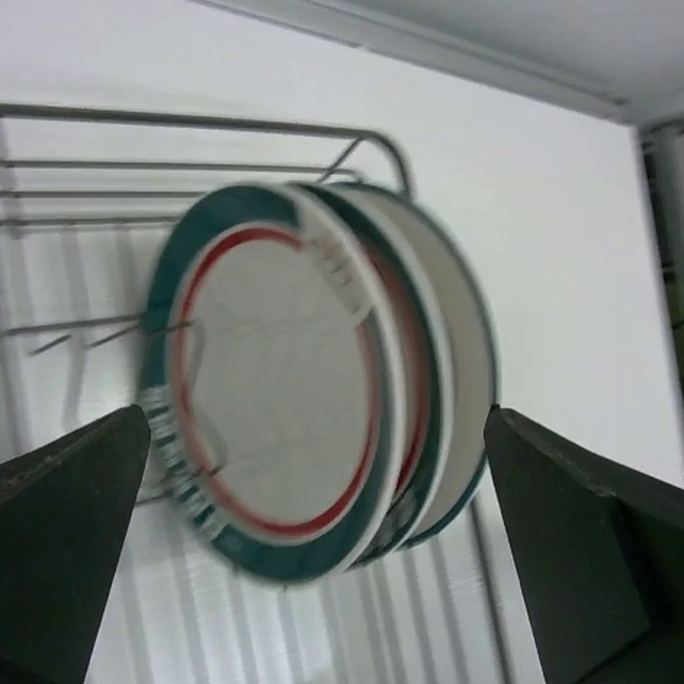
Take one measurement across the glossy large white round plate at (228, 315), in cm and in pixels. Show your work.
Actual size ≈ 18.8 cm
Opposite edges: (273, 186), (273, 580)
Size in pixels = 580 - 186 = 394 px
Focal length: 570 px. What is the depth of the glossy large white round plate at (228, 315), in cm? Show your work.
Distance = focal length * actual size / size in pixels = 570 * 18.8 / 394 = 27.2 cm
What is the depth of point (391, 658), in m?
0.42
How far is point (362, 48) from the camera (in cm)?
50.4
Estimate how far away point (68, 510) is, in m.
0.10
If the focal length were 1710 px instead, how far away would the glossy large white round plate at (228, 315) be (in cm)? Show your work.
Distance = focal length * actual size / size in pixels = 1710 * 18.8 / 394 = 81.6 cm
